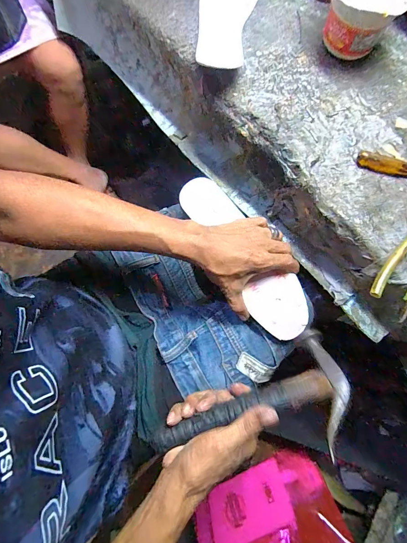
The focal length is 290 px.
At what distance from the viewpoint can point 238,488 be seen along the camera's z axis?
84.9cm

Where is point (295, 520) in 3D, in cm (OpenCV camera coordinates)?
(23.9, 62.3, 74.9)

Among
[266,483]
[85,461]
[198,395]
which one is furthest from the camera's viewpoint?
[266,483]

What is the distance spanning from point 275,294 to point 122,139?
2.565ft

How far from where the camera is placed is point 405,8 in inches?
11.71

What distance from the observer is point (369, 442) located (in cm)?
75.5

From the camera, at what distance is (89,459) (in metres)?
0.288

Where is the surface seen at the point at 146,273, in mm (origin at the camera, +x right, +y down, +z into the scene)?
(-92, 0, 492)

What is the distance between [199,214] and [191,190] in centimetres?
3.7

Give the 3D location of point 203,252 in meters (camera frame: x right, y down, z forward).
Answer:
(0.002, -0.026, 0.367)

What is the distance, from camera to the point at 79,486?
0.889 feet

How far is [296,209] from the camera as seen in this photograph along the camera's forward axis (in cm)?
41.1

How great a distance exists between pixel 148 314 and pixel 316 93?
0.429 m

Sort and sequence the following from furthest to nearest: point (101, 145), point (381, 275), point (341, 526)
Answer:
point (101, 145)
point (341, 526)
point (381, 275)

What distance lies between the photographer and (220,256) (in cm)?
37.0

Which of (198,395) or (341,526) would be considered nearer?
(198,395)

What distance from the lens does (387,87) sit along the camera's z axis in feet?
1.221

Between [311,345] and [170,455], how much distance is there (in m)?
0.203

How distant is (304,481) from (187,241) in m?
0.787

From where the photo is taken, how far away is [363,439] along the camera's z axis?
0.765 meters

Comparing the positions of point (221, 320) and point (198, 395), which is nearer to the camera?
point (198, 395)

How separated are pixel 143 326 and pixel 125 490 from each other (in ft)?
0.684
